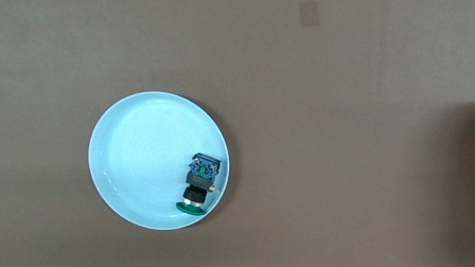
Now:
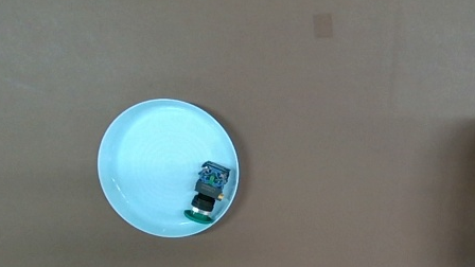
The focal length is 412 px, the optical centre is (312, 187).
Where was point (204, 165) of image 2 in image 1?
[194, 157]
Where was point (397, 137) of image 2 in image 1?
[386, 124]
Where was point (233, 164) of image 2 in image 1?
[224, 155]
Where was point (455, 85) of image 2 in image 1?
[444, 70]
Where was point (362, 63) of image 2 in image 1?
[349, 50]
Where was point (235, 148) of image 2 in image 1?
[225, 140]
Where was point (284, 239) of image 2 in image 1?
[277, 229]
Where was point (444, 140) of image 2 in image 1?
[434, 126]
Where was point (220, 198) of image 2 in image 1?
[211, 190]
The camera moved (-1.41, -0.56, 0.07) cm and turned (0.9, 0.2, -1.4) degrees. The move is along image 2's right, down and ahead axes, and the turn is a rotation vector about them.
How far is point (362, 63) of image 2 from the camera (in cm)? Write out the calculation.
In image 1: (349, 50)
Lens distortion: small
With the camera's turn undone = (349, 50) rotated by (-0.9, -0.2, 1.4) degrees = (351, 58)
Disparity in x = 351 − 362 = -11 px
Pixels from centre = 351 − 312 = 39 px
Depth = (focal length × move right − pixels from centre × move ahead) ÷ disparity = (412 × (-1.41) − 39 × 0.07) ÷ (-11) = (-580.92 − 2.73) ÷ (-11) = -583.65 ÷ (-11) = 53.1 cm
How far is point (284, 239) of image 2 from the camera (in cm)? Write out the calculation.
In image 1: (277, 229)
Lens distortion: small
With the camera's turn undone = (277, 229) rotated by (-0.9, -0.2, 1.4) degrees = (274, 235)
Disparity in x = 274 − 284 = -10 px
Pixels from centre = 274 − 312 = -38 px
Depth = (focal length × move right − pixels from centre × move ahead) ÷ disparity = (412 × (-1.41) − (-38) × 0.07) ÷ (-10) = (-580.92 − (-2.66)) ÷ (-10) = -578.26 ÷ (-10) = 57.8 cm
